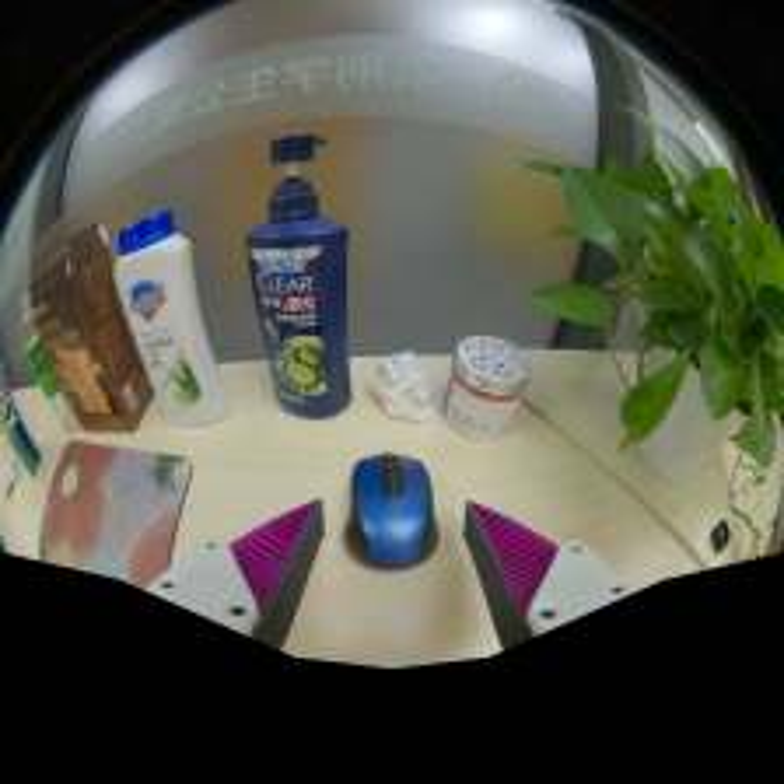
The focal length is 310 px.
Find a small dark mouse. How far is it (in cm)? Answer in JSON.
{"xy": [393, 523], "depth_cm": 17.0}
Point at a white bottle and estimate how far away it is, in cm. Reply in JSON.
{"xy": [152, 271], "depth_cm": 15.7}
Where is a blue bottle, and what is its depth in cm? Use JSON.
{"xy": [299, 260], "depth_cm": 18.0}
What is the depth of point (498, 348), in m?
0.261
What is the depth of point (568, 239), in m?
0.373
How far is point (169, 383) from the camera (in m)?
0.220
